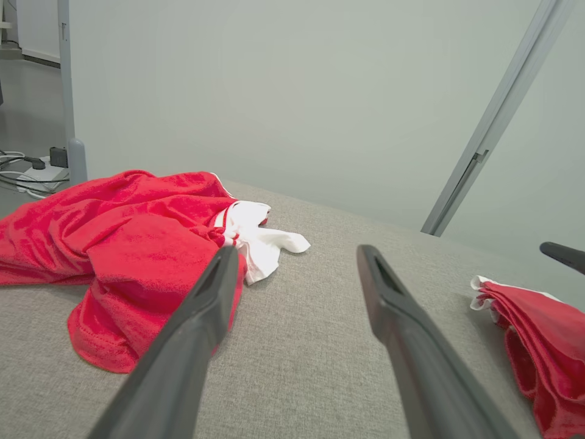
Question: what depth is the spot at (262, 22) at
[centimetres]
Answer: It's about 62.9cm away.

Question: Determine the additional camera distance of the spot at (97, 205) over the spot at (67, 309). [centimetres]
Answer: Looks like 5.5cm.

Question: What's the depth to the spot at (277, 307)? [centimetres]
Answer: Maybe 25.5cm.

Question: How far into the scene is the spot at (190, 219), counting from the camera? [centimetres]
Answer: Close to 30.2cm.

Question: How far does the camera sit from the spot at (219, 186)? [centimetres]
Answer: The spot at (219, 186) sits about 36.0cm away.

